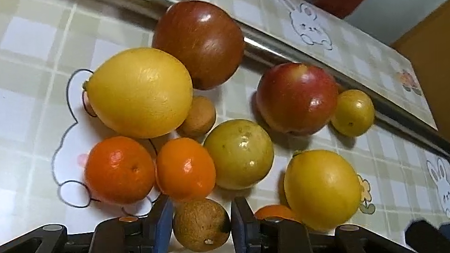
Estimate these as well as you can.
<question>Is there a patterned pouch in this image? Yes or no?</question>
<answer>No.</answer>
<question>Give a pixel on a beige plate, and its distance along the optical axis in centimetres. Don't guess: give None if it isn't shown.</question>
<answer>None</answer>
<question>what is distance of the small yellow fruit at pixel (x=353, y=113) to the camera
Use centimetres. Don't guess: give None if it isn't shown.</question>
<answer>29.5 cm.</answer>
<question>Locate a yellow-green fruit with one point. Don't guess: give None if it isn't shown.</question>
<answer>(x=239, y=154)</answer>
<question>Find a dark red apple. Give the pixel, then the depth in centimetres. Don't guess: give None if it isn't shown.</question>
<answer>(x=199, y=50), 20.9 cm</answer>
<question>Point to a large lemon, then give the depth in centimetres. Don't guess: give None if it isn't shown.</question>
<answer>(x=141, y=93), 17.6 cm</answer>
